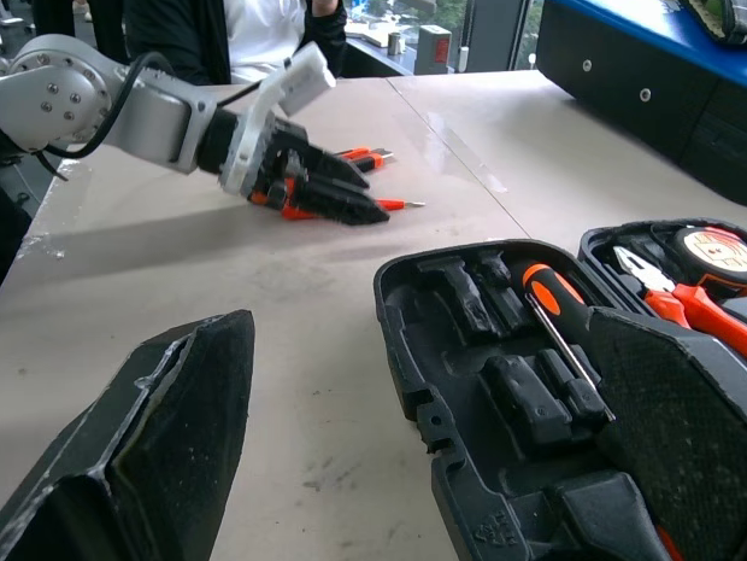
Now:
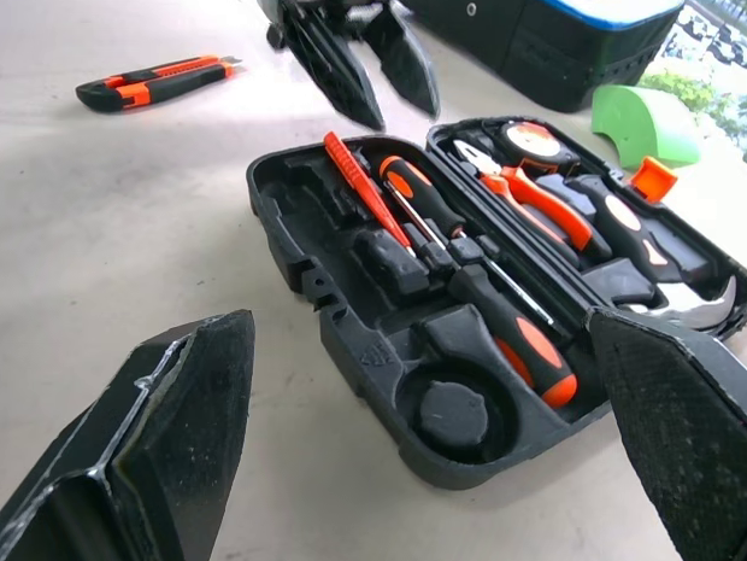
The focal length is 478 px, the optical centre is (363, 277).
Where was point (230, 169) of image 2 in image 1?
[365, 265]
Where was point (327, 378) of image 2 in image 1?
[434, 537]
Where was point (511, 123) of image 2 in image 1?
[690, 228]
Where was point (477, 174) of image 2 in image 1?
[642, 292]
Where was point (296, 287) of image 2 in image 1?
[412, 418]
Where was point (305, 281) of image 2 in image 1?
[420, 417]
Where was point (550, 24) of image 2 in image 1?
out of view
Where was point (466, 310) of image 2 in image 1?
[620, 482]
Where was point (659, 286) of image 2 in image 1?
out of view
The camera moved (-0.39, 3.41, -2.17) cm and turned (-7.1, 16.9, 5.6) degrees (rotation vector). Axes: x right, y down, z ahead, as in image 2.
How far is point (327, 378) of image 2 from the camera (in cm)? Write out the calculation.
In image 1: (434, 537)
Lens distortion: small
Corrected for the turn = (434, 537) rotated by (7.1, -16.9, -5.6) degrees = (313, 462)
Parallax in y = 462 - 378 = 84 px
Pixels from centre = 462 - 277 = 185 px
Depth = (focal length · move down - pixels from centre · move ahead) / parallax = (478 · 3.41 - 185 · (-2.17)) / 84 = (1629.98 - (-401.45)) / 84 = 2031.43 / 84 = 24.2 cm
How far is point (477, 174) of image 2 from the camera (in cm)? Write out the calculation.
In image 1: (642, 292)
Lens distortion: small
Corrected for the turn = (642, 292) rotated by (7.1, -16.9, -5.6) degrees = (475, 216)
Parallax in y = 216 - 174 = 42 px
Pixels from centre = 216 - 277 = -61 px
Depth = (focal length · move down - pixels from centre · move ahead) / parallax = (478 · 3.41 - (-61) · (-2.17)) / 42 = (1629.98 - 132.37) / 42 = 1497.61 / 42 = 35.7 cm
